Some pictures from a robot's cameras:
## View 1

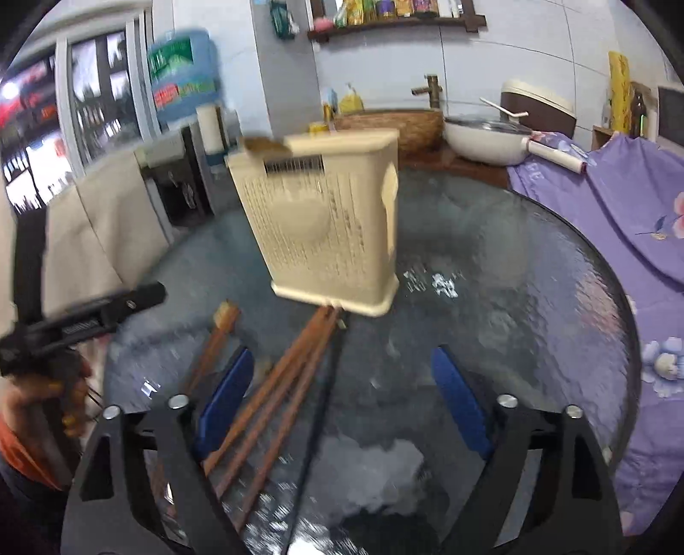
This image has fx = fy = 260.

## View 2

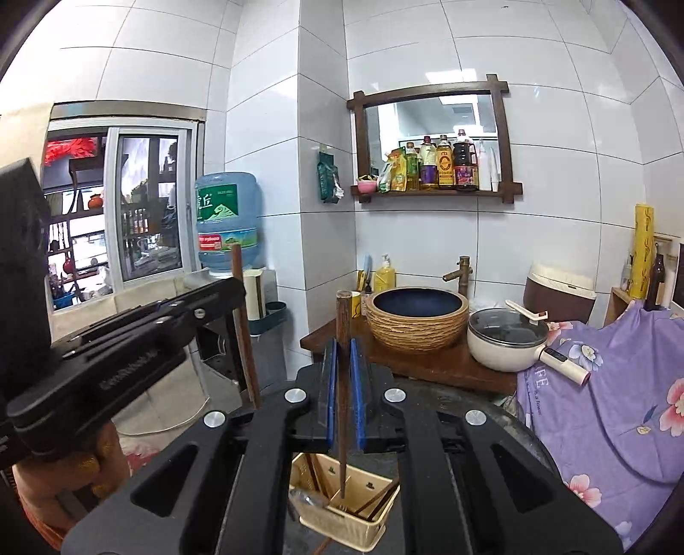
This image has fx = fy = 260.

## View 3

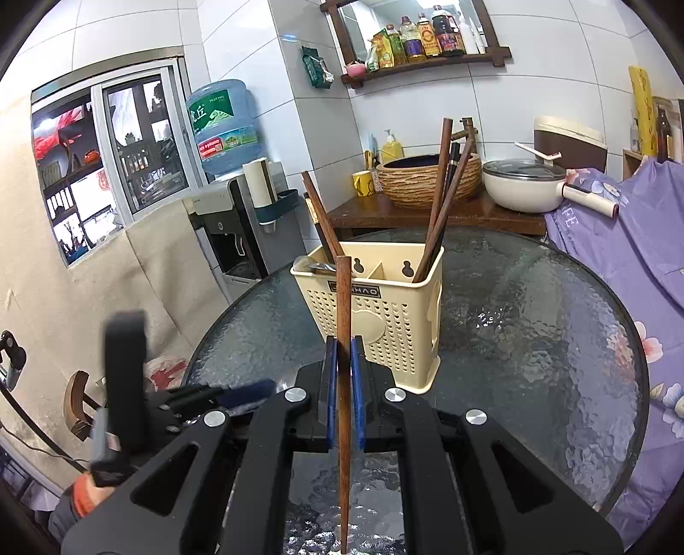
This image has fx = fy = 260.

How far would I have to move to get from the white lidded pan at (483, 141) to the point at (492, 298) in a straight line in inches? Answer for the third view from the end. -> Around 21.2 inches.
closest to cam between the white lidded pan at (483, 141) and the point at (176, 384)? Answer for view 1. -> The point at (176, 384).
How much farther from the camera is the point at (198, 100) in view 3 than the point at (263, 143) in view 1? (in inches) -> 21.5 inches.
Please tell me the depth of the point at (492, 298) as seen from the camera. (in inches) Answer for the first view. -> Around 9.6 inches.
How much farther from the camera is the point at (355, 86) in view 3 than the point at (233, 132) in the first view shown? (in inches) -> 5.8 inches.
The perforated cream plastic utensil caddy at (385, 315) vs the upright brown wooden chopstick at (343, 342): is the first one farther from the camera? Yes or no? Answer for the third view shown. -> Yes.
